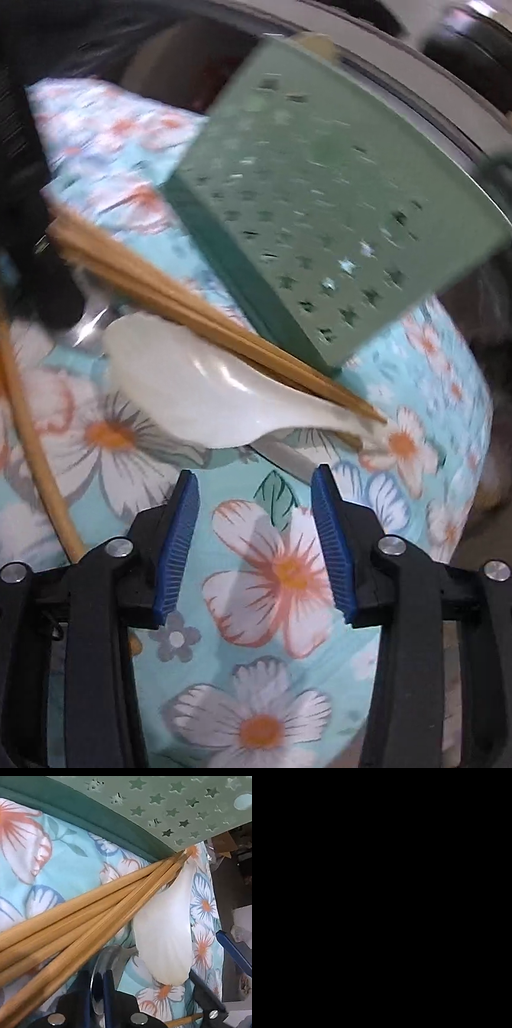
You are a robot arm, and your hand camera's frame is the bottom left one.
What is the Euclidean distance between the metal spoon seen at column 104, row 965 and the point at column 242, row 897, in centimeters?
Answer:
They're about 388.0 cm apart.
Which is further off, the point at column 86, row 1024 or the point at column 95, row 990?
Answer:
That's the point at column 95, row 990.
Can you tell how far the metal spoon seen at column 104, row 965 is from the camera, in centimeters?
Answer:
Its depth is about 11.5 cm.
